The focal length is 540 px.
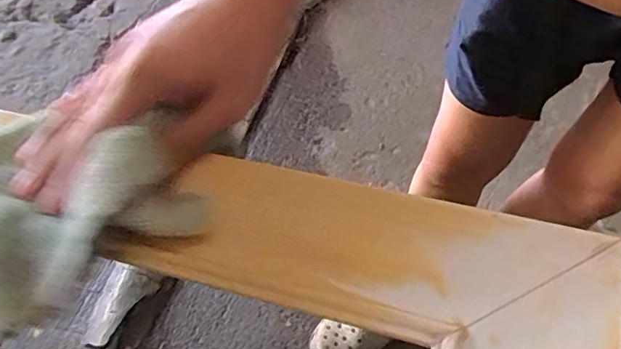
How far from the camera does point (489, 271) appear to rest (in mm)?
255

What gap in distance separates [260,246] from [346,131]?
1.08m

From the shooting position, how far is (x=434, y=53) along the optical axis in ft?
4.69

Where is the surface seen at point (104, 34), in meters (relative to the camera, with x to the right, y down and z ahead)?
(-0.608, -0.413, 1.605)

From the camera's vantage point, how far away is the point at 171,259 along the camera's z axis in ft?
0.89

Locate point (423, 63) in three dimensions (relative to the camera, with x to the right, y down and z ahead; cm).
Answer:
(30.0, -29.2, 141.9)

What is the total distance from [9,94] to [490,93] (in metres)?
1.34

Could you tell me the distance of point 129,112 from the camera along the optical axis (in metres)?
0.28

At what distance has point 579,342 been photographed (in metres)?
0.23

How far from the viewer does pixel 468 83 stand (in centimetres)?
57.5

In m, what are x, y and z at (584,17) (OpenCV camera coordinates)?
(0.242, -0.139, 0.473)

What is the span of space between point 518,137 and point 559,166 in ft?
0.19

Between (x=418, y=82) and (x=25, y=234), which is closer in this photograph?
(x=25, y=234)

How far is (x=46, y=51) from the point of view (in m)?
1.59

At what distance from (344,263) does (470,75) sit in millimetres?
368

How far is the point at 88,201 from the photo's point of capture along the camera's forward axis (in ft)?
0.86

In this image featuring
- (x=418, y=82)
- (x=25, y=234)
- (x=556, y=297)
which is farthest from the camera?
(x=418, y=82)

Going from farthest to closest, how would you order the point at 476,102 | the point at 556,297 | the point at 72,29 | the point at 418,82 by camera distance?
the point at 72,29
the point at 418,82
the point at 476,102
the point at 556,297

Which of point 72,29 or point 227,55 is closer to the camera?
point 227,55

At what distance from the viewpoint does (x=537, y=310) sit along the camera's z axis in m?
0.24

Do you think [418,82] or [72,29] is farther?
[72,29]

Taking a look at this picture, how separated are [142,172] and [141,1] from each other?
5.197 ft

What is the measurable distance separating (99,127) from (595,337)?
255mm
